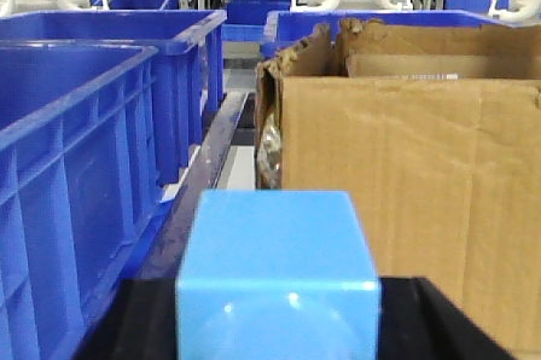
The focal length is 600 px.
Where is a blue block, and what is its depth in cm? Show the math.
Position in the image: (279, 286)
Endpoints: (178, 329), (377, 329)
Apparent size = 377 - 178 = 199 px
Actual size ~ 3.0 cm
Depth = focal length * actual size / apparent size = 600 * 3.0 / 199 = 9.0 cm
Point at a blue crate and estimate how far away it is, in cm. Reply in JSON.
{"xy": [19, 185], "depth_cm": 31.8}
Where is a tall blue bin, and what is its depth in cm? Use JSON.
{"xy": [186, 36], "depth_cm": 68.0}
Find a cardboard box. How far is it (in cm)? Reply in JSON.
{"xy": [507, 191], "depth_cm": 33.0}
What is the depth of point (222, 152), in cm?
77.5
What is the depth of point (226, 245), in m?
0.099
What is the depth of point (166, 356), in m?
0.092
